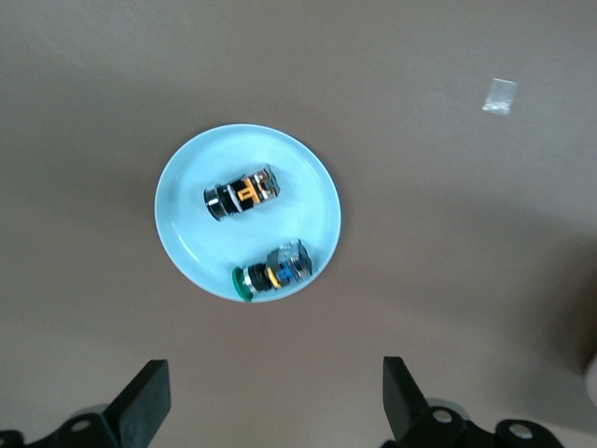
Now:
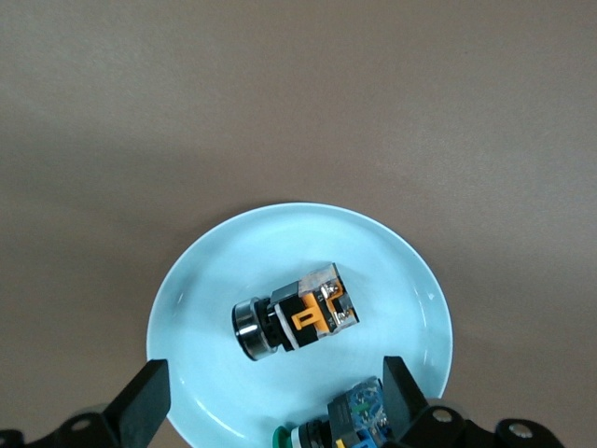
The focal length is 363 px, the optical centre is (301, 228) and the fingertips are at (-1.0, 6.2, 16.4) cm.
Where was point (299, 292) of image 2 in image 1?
[242, 178]
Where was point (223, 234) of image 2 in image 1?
[198, 144]
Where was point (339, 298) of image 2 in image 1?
[265, 182]
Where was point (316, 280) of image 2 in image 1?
[253, 172]
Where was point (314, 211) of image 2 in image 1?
[255, 130]
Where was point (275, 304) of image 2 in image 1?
[227, 185]
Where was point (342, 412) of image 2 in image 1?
[274, 255]
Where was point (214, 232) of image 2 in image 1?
[191, 142]
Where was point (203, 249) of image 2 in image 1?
[186, 153]
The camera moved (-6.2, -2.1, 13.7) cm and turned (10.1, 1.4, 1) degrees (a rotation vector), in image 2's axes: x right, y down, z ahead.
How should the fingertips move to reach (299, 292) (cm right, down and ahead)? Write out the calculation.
Same point in image 1: (242, 178)
Lens distortion: small
Without the rotation = (242, 178) rotated by (-10.1, -1.4, -1) degrees = (233, 243)
Shift in x = 233 - 299 = -66 px
Pixels from centre = 233 - 301 = -68 px
Depth = (focal length · move right - pixels from centre · move ahead) / shift = (363 · (-6.2) - (-68) · 13.7) / (-66) = (-2250.6 - (-931.6)) / (-66) = -1319 / (-66) = 20.0 cm
Right of the camera = (x - centre x) · depth / focal length = (299 - 301) · 20.0 / 363 = -0.1 cm
Down from the camera = (y - centre y) · depth / focal length = (292 - 228) · 20.0 / 363 = 3.5 cm
Offset = (right, down, depth) - fingertips = (-0.1, 3.5, 20.0) - (-1.0, 6.2, 16.4) = (0.9, -2.7, 3.6) cm
Is that point where the fingertips would close? no
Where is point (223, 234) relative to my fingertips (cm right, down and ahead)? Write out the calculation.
Same point in image 1: (198, 144)
Lens distortion: small
Without the rotation = (198, 144) rotated by (-10.1, -1.4, -1) degrees = (190, 211)
Shift in x = 190 - 223 = -33 px
Pixels from centre = 190 - 301 = -111 px
Depth = (focal length · move right - pixels from centre · move ahead) / shift = (363 · (-6.2) - (-111) · 13.7) / (-33) = (-2250.6 - (-1520.7)) / (-33) = -729.9 / (-33) = 22.1 cm
Right of the camera = (x - centre x) · depth / focal length = (223 - 301) · 22.1 / 363 = -4.7 cm
Down from the camera = (y - centre y) · depth / focal length = (234 - 228) · 22.1 / 363 = 0.4 cm
Offset = (right, down, depth) - fingertips = (-4.7, 0.4, 22.1) - (-1.0, 6.2, 16.4) = (-3.7, -5.8, 5.7) cm
Is that point where the fingertips would close? no
